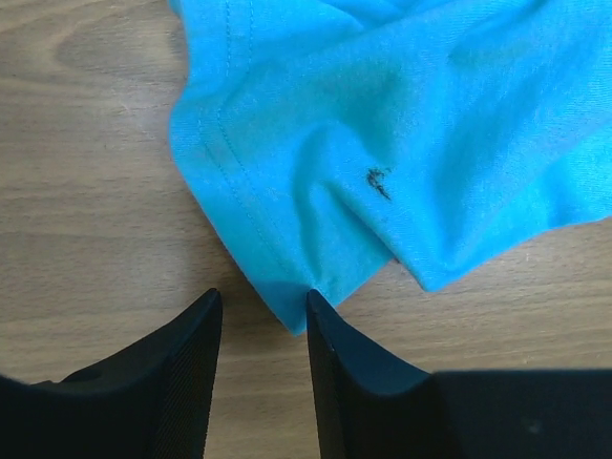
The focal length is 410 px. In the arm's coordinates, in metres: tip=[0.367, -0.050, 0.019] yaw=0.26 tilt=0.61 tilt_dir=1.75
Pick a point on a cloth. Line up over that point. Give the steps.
Cloth: at (356, 128)
Where the gripper would land: (261, 298)
Error right in the image: about 0.031 m
Error up in the image: about 0.059 m
Image right, in the arm's axes = (cos(yaw), sin(yaw)) = (cos(0.26), sin(0.26)) = (0.966, 0.257)
Image up, in the arm's axes = (-sin(yaw), cos(yaw)) = (-0.257, 0.966)
Move = error right * image right + error up * image up = 0.031 * (0.966, 0.257) + 0.059 * (-0.257, 0.966) = (0.015, 0.065) m
Goal = tip + move = (0.367, -0.050) + (0.015, 0.065) = (0.382, 0.015) m
Distance to move = sqrt(0.015^2 + 0.065^2) = 0.067 m
Lined up before the move (within 0.02 m)? 0.067 >= 0.02, so no
